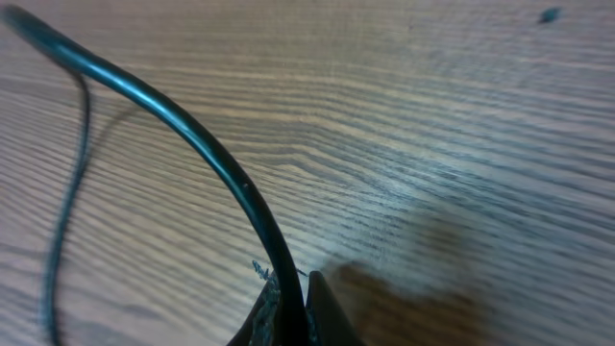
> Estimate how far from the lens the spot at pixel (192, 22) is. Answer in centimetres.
I'd estimate 18.7 centimetres.
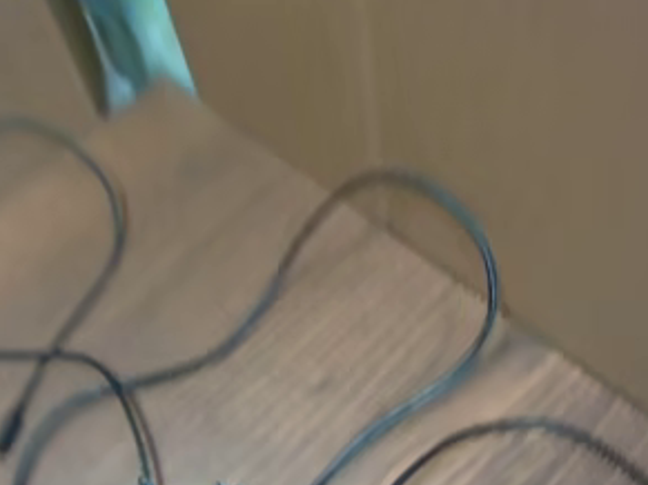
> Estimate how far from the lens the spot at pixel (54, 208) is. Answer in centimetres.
I'd estimate 56.9 centimetres.
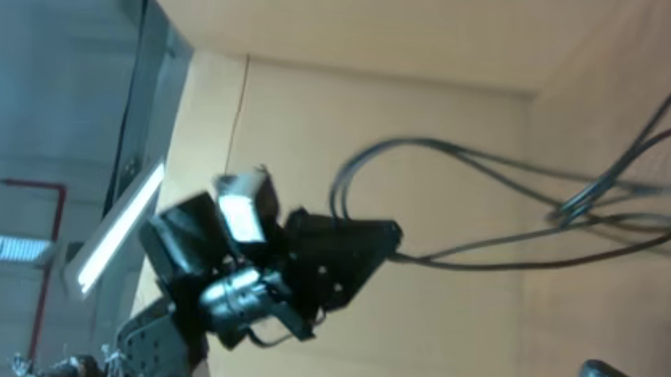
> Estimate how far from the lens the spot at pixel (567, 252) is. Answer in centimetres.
I'd estimate 86.1 centimetres.
